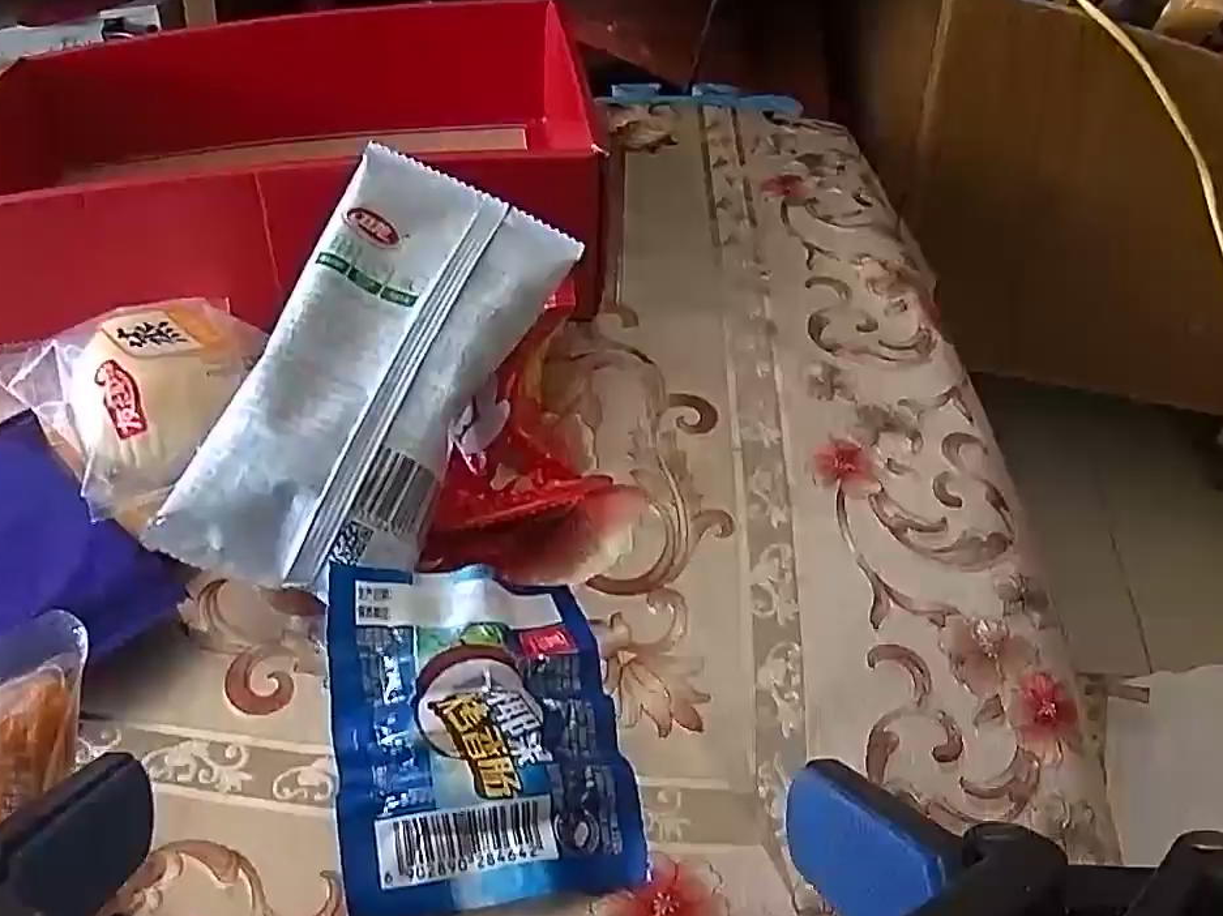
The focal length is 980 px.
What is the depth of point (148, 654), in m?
0.256
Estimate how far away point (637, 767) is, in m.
0.229
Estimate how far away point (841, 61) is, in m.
0.570
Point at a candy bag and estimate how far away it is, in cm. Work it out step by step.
Pixel: (486, 784)
Opposite edges: (332, 746), (614, 715)
Apparent span = sqrt((614 - 332)^2 + (746 - 715)^2) = 284 px
Actual span: about 6.7 cm
Depth = focal length * actual span / apparent span = 980 * 6.7 / 284 = 23.1 cm
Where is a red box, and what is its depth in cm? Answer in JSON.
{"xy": [196, 124], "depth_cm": 45.2}
